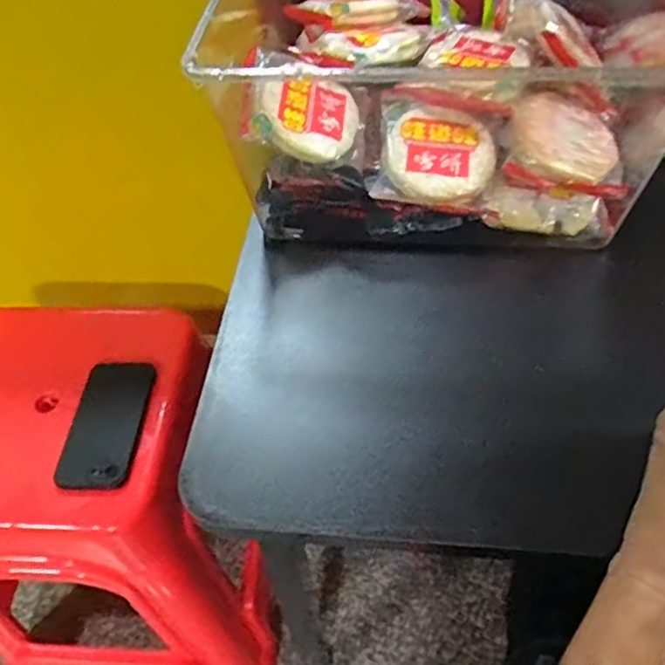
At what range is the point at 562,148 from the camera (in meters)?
0.445

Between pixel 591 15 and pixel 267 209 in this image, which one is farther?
pixel 591 15

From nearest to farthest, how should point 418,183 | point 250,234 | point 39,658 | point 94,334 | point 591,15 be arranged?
point 418,183 → point 250,234 → point 591,15 → point 94,334 → point 39,658

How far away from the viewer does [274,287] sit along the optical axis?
0.465m

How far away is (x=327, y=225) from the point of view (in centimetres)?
47.8

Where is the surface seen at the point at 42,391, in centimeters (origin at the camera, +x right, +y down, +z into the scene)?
(-31.8, 6.5, 70.3)

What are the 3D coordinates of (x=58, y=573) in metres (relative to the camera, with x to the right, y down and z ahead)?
(-0.285, 0.250, 0.665)

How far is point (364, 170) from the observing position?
1.519ft

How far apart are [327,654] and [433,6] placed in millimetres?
890

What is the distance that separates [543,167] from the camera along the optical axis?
43.6 cm

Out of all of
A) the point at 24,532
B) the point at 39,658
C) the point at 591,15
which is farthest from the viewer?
the point at 39,658

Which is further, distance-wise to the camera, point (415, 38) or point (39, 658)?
point (39, 658)

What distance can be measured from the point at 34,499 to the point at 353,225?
1.360 ft

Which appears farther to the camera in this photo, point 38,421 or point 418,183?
point 38,421

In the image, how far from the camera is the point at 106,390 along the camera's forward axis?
2.280ft

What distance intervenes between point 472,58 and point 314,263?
0.182 metres

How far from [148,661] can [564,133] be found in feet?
2.522

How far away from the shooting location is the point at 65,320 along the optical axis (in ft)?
2.464

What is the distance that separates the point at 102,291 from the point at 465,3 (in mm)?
645

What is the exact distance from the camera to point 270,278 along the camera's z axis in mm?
465

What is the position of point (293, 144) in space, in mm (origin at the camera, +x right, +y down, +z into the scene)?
(-27, -129, 439)

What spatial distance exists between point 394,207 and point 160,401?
365 mm

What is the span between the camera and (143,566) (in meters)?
0.674
